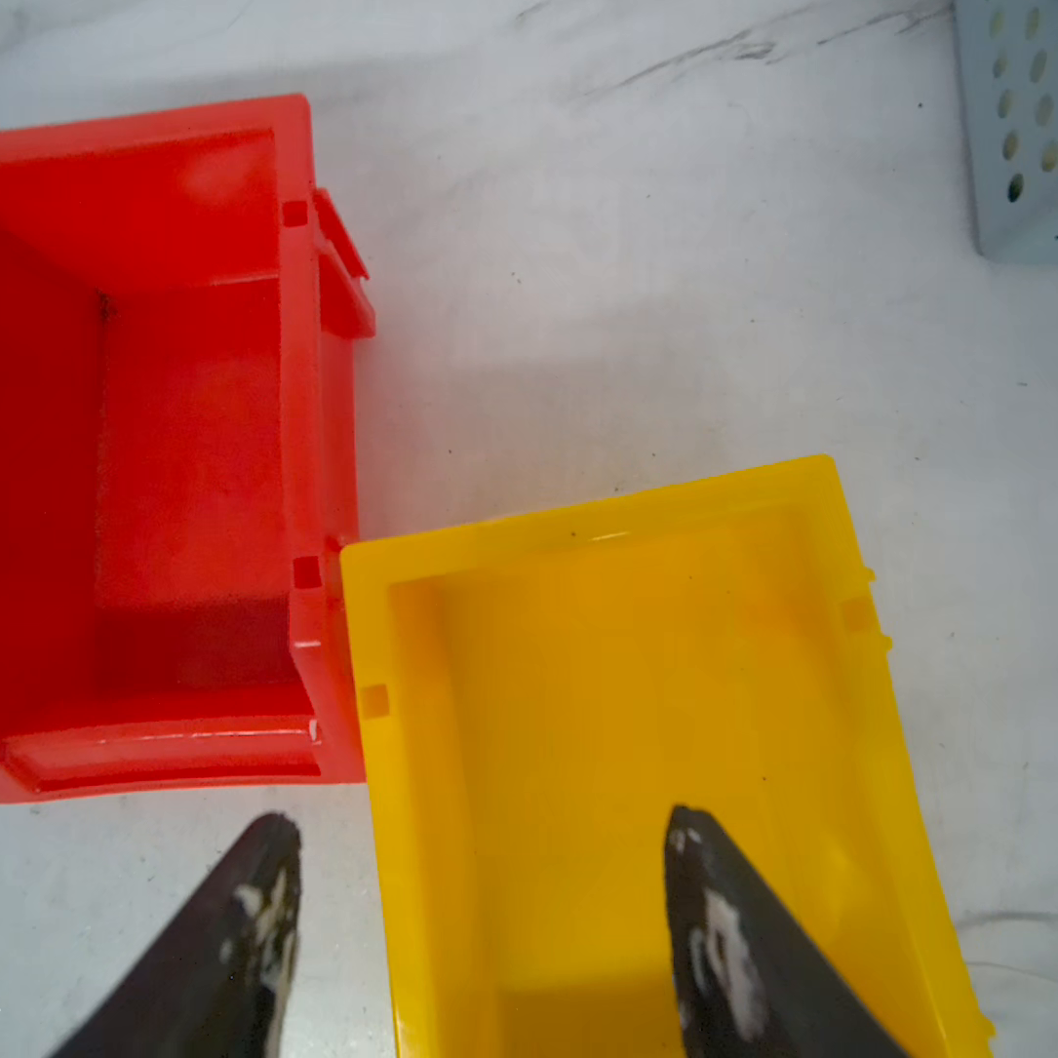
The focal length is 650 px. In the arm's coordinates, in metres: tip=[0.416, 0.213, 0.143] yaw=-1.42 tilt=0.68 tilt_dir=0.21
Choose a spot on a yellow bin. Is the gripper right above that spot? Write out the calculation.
Yellow bin: at (621, 657)
Where the gripper would land: (500, 722)
Offset right in the picture ≈ 0.040 m
Offset up in the picture ≈ 0.020 m
Picture right, in the arm's axes = (cos(yaw), sin(yaw)) = (cos(-1.42), sin(-1.42)) = (0.150, -0.989)
Picture up, in the arm's axes = (-sin(yaw), cos(yaw)) = (0.989, 0.150)
Move = offset right * picture right + offset up * picture up = 0.040 * (0.150, -0.989) + 0.020 * (0.989, 0.150) = (0.026, -0.037) m
New position = tip + move = (0.416, 0.213) + (0.026, -0.037) = (0.442, 0.176) m
Distance to move = sqrt(0.026^2 + (-0.037)^2) = 0.045 m
Lined up (within 0.02 m)? 0.045 >= 0.02, so no
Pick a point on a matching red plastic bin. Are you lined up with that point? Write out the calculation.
Matching red plastic bin: at (114, 515)
Where the gripper would land: (500, 722)
Offset right in the picture ≈ -0.143 m
Offset up in the picture ≈ 0.066 m
Picture right, in the arm's axes = (cos(yaw), sin(yaw)) = (cos(-1.42), sin(-1.42)) = (0.150, -0.989)
Picture up, in the arm's axes = (-sin(yaw), cos(yaw)) = (0.989, 0.150)
Move = offset right * picture right + offset up * picture up = -0.143 * (0.150, -0.989) + 0.066 * (0.989, 0.150) = (0.044, 0.151) m
New position = tip + move = (0.416, 0.213) + (0.044, 0.151) = (0.460, 0.364) m
Distance to move = sqrt(0.044^2 + 0.151^2) = 0.157 m
Lined up (within 0.02 m)? 0.157 >= 0.02, so no
